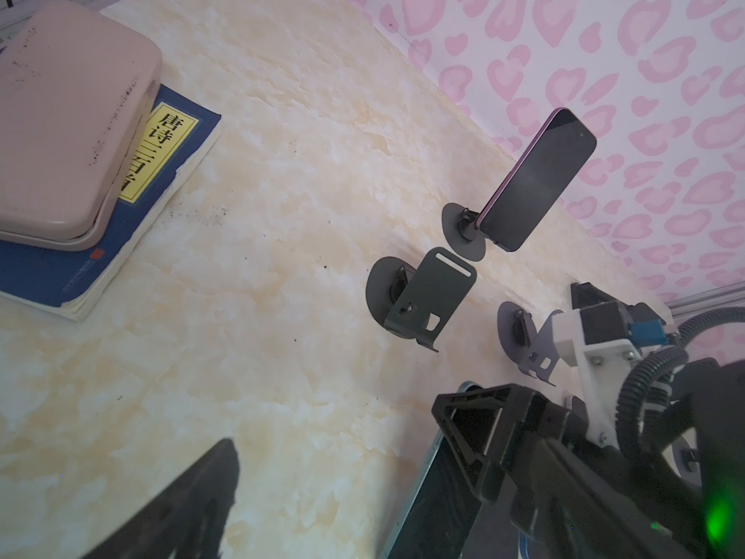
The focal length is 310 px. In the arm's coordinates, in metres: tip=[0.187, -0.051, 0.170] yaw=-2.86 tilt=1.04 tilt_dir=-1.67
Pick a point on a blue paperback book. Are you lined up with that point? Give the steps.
Blue paperback book: at (46, 270)
Where the gripper would land if it went straight down: (252, 453)
Error right in the picture ≈ -0.134 m
Error up in the picture ≈ 0.090 m
Picture right, in the arm's axes = (cos(yaw), sin(yaw)) = (cos(-2.86), sin(-2.86)) = (-0.961, -0.278)
Picture up, in the arm's axes = (-sin(yaw), cos(yaw)) = (0.278, -0.961)
Move = error right × picture right + error up × picture up = -0.134 × (-0.961, -0.278) + 0.090 × (0.278, -0.961) = (0.154, -0.049) m
Target = tip + move = (0.187, -0.051) + (0.154, -0.049) = (0.341, -0.100) m
Length of the move = √(0.154² + (-0.049)²) = 0.162 m
Lined up (within 0.02 m)? 0.162 ≥ 0.02, so no
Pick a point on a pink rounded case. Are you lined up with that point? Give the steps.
Pink rounded case: at (46, 121)
Where the gripper would land if it went straight down: (252, 453)
Error right in the picture ≈ -0.154 m
Error up in the picture ≈ 0.164 m
Picture right, in the arm's axes = (cos(yaw), sin(yaw)) = (cos(-2.86), sin(-2.86)) = (-0.961, -0.278)
Picture up, in the arm's axes = (-sin(yaw), cos(yaw)) = (0.278, -0.961)
Move = error right × picture right + error up × picture up = -0.154 × (-0.961, -0.278) + 0.164 × (0.278, -0.961) = (0.194, -0.115) m
Target = tip + move = (0.187, -0.051) + (0.194, -0.115) = (0.381, -0.166) m
Length of the move = √(0.194² + (-0.115)²) = 0.226 m
Lined up (within 0.02 m)? 0.226 ≥ 0.02, so no
